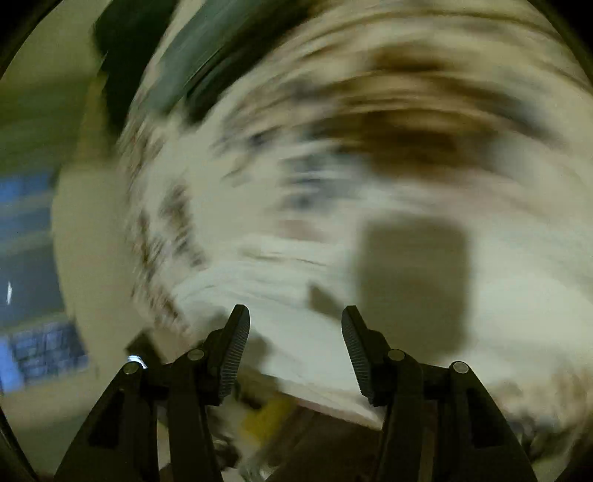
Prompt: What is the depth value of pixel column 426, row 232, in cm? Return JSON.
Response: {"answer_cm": 11.6}

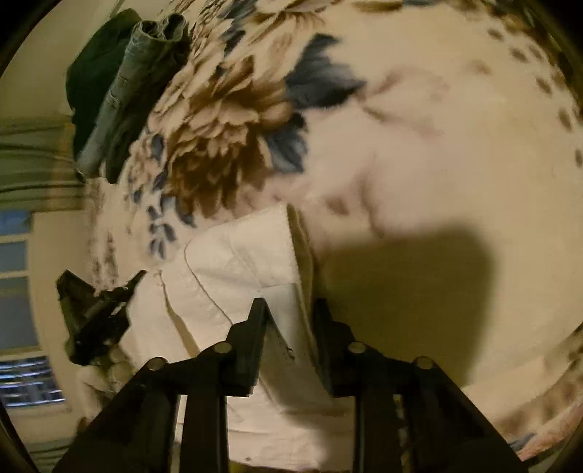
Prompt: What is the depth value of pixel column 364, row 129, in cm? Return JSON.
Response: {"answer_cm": 9.3}

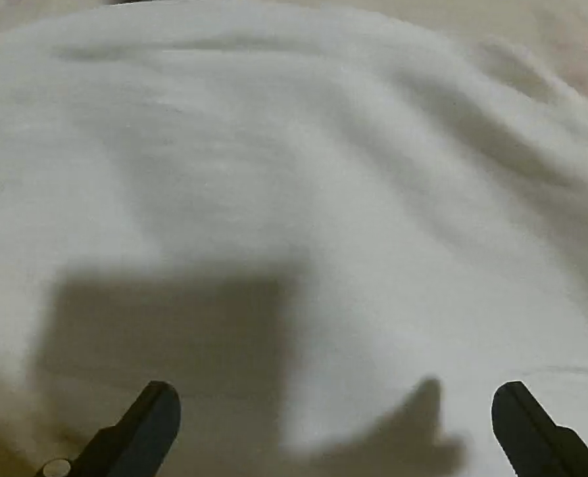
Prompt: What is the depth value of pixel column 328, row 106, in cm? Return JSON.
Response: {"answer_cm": 17.6}

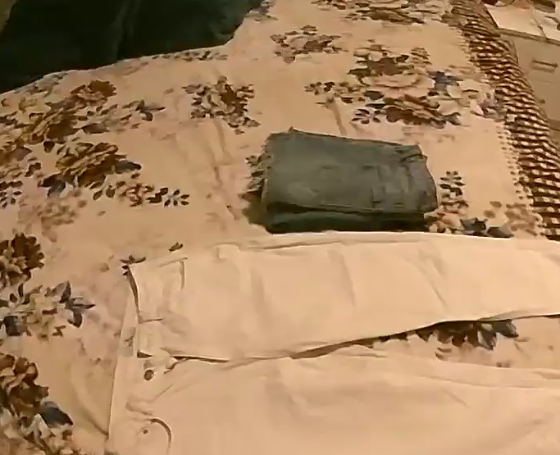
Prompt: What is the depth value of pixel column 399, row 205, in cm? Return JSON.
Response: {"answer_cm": 89.3}

